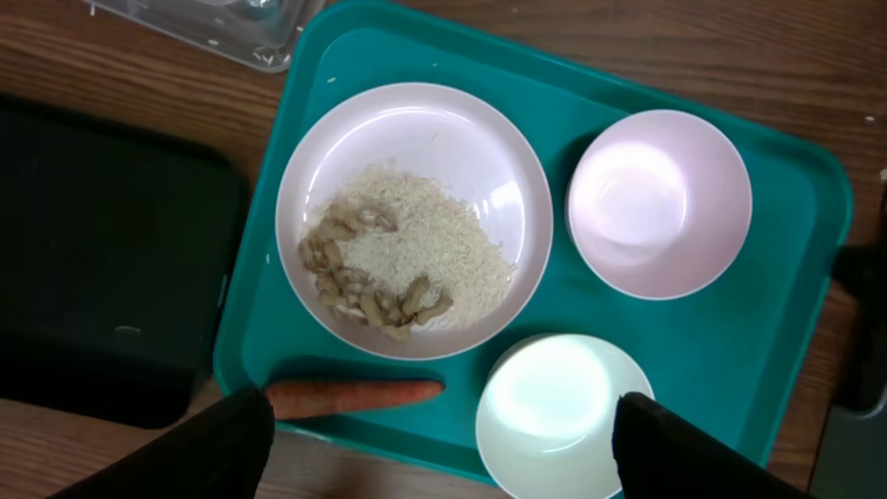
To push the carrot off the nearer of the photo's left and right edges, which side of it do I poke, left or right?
Right.

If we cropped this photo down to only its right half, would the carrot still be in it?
No.

